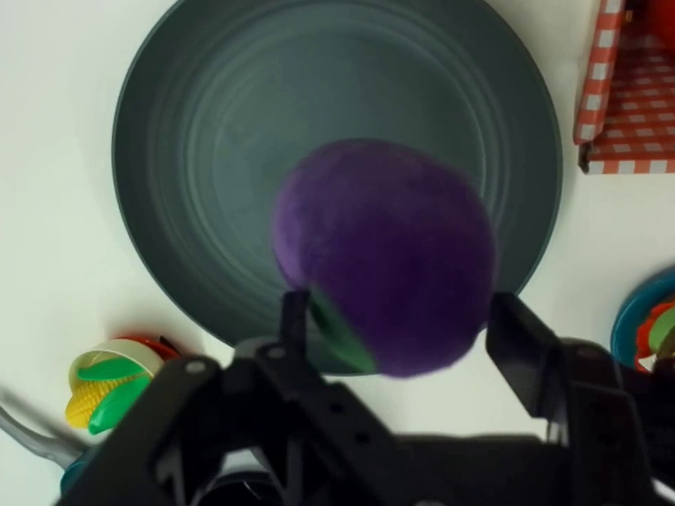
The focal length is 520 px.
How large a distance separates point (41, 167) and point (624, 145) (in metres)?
0.35

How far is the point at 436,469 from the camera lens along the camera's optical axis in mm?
88

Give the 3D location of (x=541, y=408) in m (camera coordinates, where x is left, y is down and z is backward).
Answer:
(-0.051, 0.039, -0.134)

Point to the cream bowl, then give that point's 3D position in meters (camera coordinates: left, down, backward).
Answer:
[136,350], at (0.148, 0.072, -0.370)

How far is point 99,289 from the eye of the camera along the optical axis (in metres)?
0.39

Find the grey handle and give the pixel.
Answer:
(31,441)

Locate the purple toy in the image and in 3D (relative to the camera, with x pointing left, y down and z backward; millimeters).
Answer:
(392,245), at (-15, -2, -145)

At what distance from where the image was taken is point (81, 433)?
0.47 meters

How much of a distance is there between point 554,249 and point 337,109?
0.15 m

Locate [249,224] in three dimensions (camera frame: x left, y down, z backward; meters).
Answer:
(0.059, -0.019, -0.340)

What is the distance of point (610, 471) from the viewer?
8.0 cm

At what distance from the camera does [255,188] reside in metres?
0.33

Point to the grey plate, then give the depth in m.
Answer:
[254,127], 0.313 m

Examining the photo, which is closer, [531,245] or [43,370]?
[531,245]

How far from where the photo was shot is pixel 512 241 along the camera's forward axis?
298mm

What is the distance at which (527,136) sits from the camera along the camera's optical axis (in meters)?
0.28

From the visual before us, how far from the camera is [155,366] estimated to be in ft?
1.20

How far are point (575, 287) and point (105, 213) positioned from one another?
318mm

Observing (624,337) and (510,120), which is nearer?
(510,120)

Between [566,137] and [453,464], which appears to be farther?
[566,137]

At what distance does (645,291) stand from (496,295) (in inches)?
8.05
